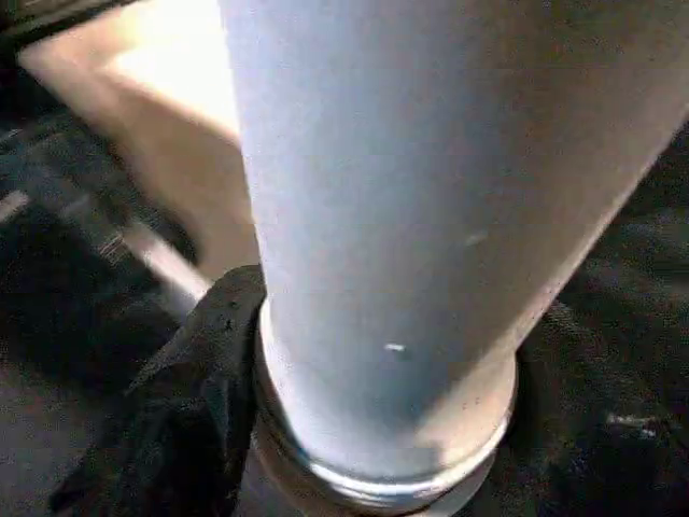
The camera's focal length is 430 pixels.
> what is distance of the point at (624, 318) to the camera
19.1 centimetres
